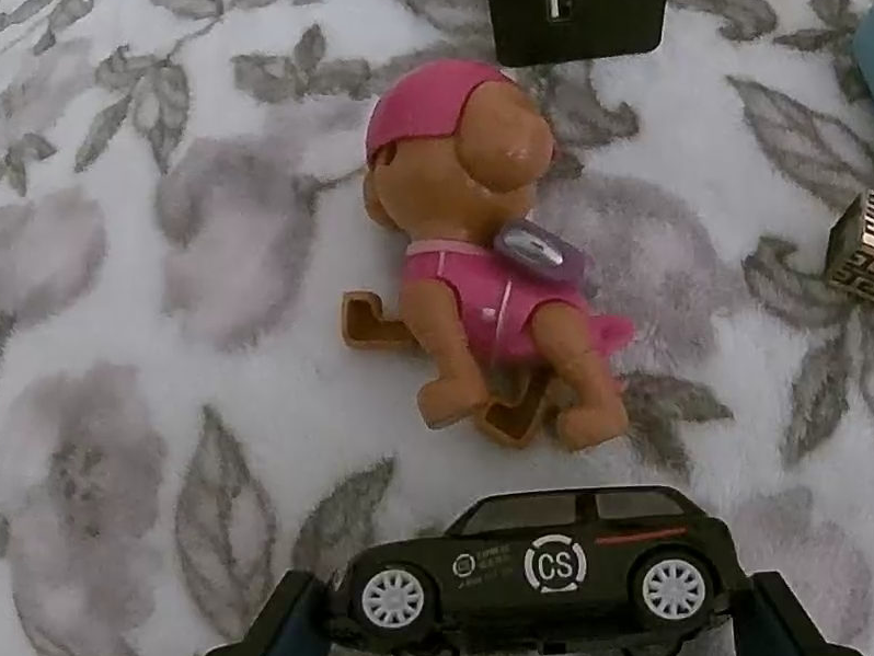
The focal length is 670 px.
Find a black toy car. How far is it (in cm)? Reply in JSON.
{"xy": [551, 571], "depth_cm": 10.1}
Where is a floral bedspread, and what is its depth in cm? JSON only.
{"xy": [46, 392], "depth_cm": 14.6}
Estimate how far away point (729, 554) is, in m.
0.101
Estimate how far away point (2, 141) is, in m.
0.170
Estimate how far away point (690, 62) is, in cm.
15.6
